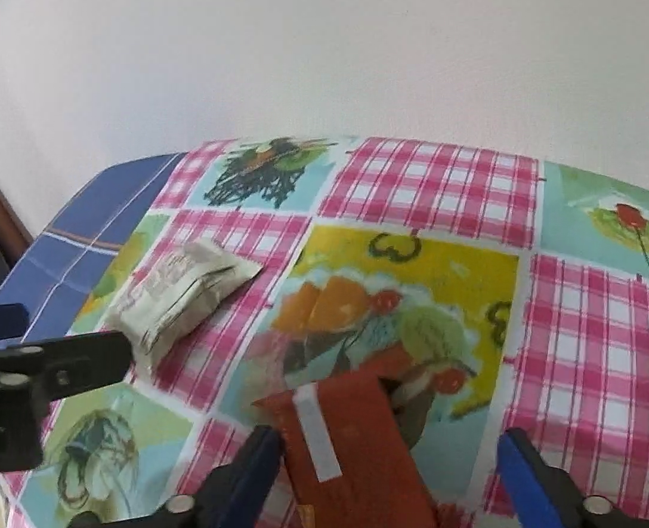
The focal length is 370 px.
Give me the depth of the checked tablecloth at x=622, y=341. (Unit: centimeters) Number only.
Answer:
12.1
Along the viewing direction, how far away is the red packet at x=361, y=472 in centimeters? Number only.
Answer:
10.1
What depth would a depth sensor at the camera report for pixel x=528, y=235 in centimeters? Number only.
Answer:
17.1
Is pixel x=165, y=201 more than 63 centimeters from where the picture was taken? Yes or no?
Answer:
no
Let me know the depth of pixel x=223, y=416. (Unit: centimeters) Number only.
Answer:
15.3
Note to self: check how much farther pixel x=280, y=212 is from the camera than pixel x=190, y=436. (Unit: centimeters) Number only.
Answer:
8.3
